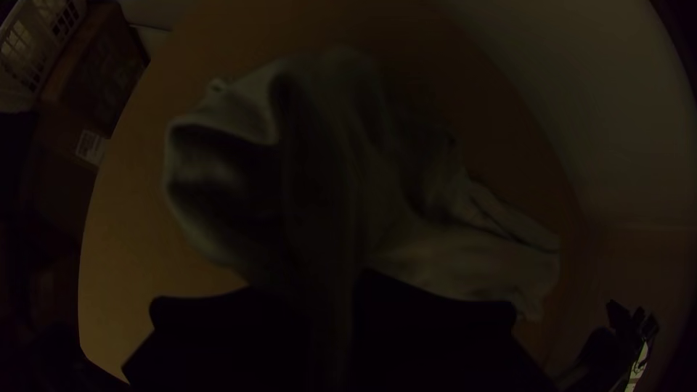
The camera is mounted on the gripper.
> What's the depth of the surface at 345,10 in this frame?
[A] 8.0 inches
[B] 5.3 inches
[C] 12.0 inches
[A]
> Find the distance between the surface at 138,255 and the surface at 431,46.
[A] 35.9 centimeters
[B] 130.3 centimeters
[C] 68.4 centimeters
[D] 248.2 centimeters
[A]
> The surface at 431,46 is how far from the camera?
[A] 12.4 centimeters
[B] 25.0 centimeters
[B]
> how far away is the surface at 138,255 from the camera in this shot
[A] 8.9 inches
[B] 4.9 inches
[B]
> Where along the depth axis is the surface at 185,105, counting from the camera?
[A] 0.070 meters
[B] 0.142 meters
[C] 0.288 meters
[B]
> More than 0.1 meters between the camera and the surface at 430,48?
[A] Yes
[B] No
[A]
